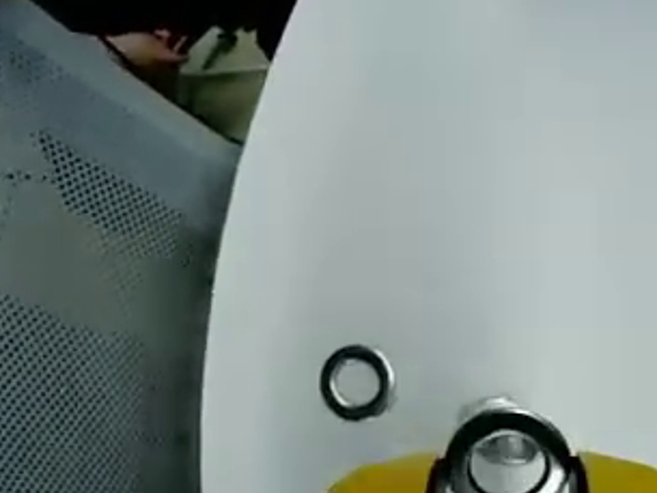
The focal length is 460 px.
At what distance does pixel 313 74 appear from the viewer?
28.6 centimetres

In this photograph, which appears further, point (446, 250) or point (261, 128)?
point (261, 128)

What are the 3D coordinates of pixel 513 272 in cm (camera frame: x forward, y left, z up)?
(21.2, -9.2, -1.3)

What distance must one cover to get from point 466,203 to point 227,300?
139 millimetres

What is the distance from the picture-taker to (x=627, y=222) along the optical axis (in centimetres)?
20.5

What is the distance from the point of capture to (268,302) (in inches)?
9.40

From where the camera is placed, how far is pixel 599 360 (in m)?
0.186

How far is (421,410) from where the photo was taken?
0.202 m

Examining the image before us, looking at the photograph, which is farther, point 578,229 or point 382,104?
point 382,104

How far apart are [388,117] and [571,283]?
141 mm

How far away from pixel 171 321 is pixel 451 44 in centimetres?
24.5

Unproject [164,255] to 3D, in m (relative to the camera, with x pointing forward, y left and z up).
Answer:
(0.258, 0.098, -0.004)

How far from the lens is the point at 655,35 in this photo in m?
0.242

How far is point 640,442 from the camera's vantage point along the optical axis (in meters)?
0.167

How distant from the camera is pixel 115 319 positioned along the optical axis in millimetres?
235

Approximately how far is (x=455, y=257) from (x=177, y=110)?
0.177 meters

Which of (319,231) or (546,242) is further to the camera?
(319,231)

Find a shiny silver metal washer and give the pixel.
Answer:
(505, 459)
